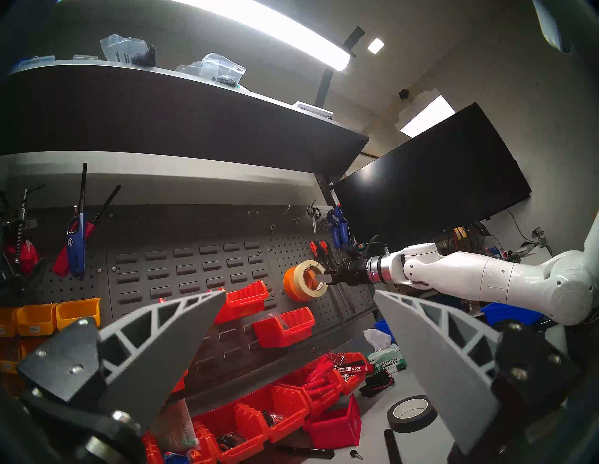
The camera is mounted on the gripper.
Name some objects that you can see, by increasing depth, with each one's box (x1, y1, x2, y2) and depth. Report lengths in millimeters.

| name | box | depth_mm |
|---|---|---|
| clear plastic container | [100, 34, 149, 63] | 380 |
| red plastic bin | [304, 395, 361, 449] | 420 |
| red plastic bin | [192, 403, 268, 464] | 425 |
| black tape roll | [387, 395, 438, 433] | 426 |
| red plastic bin | [239, 384, 309, 442] | 473 |
| red plastic bin | [214, 280, 269, 324] | 510 |
| clear plastic container | [199, 53, 246, 87] | 529 |
| red plastic bin | [252, 307, 315, 348] | 568 |
| black flat screen monitor | [334, 103, 531, 251] | 691 |
| green white box | [367, 344, 407, 373] | 743 |

